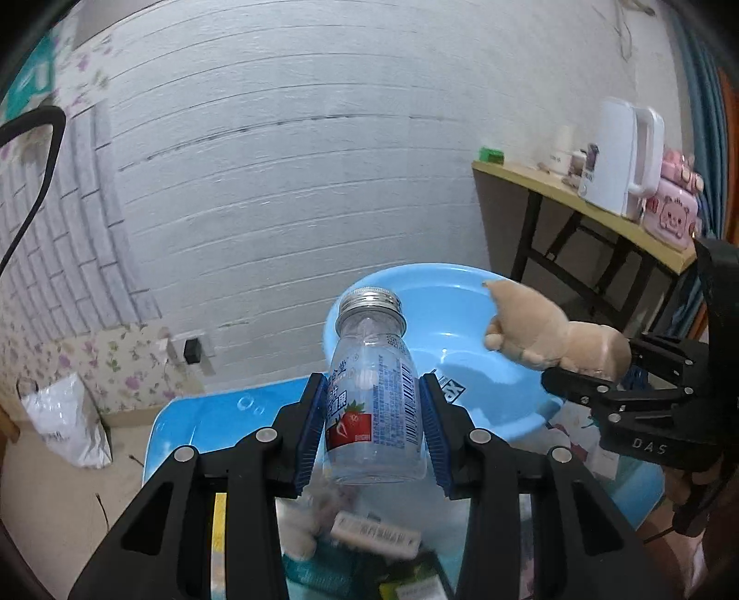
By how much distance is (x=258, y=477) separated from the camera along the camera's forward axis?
56mm

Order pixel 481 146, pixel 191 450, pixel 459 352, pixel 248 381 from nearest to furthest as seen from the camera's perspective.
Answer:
1. pixel 191 450
2. pixel 459 352
3. pixel 481 146
4. pixel 248 381

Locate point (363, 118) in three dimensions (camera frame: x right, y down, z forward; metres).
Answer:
(-0.017, -0.405, 0.507)

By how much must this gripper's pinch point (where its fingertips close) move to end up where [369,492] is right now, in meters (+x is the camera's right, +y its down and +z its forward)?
(-0.001, 0.127, 0.083)

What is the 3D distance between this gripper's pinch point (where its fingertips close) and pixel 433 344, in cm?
22.7

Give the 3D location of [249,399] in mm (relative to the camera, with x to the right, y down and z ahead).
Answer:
(-143, 106, 301)

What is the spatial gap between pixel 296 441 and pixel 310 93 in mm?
609

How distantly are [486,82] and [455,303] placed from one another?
618 mm

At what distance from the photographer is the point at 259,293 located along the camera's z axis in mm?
666

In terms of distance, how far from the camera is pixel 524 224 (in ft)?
2.163

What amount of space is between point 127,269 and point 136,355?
283mm

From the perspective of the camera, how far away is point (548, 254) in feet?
2.206

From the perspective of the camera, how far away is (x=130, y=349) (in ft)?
1.989

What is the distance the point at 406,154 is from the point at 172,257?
1.938 ft

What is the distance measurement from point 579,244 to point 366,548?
1.250 meters

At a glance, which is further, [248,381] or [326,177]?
[248,381]

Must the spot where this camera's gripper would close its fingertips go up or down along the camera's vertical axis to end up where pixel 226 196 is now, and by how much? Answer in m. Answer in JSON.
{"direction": "up", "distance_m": 0.274}

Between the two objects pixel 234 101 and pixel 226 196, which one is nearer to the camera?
pixel 234 101

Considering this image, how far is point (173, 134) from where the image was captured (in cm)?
39.5

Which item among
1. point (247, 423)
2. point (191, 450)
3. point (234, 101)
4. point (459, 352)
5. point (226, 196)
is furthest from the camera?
point (226, 196)

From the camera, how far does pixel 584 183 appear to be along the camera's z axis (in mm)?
376

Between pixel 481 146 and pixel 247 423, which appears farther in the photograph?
pixel 481 146

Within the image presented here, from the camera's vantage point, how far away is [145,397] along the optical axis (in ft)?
2.321

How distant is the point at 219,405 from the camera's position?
29.0 cm

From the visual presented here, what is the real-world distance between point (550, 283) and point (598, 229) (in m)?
0.436

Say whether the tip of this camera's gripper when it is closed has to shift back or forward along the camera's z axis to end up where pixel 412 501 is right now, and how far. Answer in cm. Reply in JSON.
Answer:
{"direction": "forward", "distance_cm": 7.5}

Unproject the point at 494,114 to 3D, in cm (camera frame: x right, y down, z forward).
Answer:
(32.7, -51.4, 56.9)
